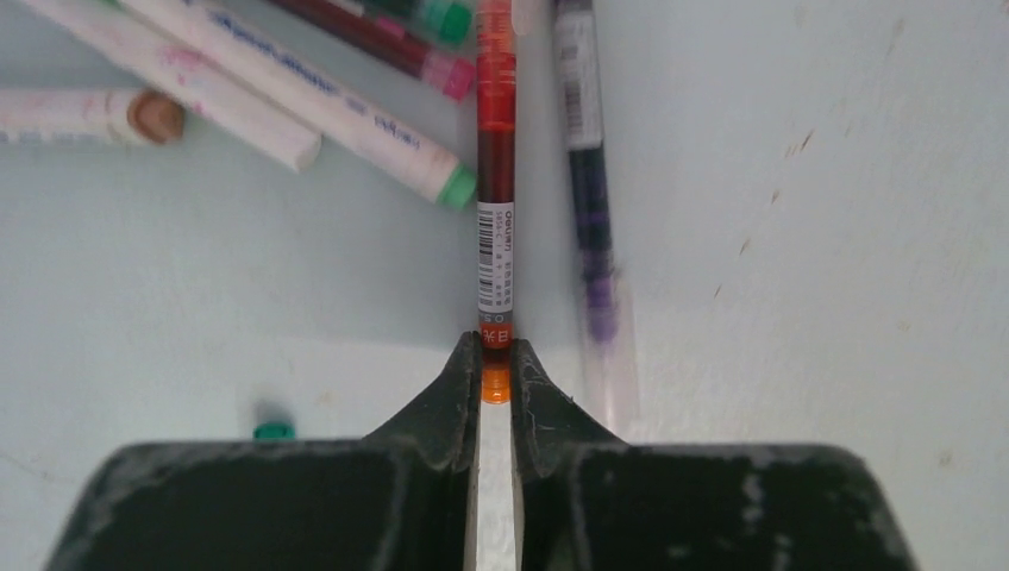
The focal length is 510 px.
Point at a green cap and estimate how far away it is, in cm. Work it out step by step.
Location: (461, 184)
Edge pixels: (450, 206), (468, 170)
Size in the image = √((468 − 450)² + (206 − 170)²) = 40 px
Real size ≈ 1.0 cm
Distance = focal length × real size ÷ size in the image = 510 × 1.0 ÷ 40 = 12.8 cm
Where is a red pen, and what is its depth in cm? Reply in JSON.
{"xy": [495, 38], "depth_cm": 12.0}
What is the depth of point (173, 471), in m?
0.033
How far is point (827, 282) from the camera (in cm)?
14.7
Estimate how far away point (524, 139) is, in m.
0.135
